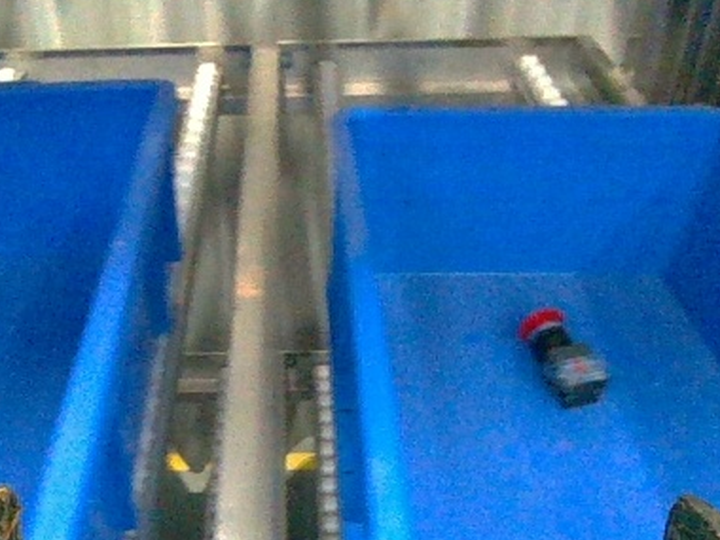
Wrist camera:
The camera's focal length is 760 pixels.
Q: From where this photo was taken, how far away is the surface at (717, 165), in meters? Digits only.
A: 0.688
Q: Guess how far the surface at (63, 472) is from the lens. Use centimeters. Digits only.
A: 32.3
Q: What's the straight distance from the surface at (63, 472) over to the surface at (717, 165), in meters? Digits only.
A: 0.596
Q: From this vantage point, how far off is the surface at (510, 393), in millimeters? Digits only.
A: 608
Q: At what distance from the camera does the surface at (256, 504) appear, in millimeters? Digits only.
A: 470
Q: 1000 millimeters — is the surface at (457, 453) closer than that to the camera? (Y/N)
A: Y.
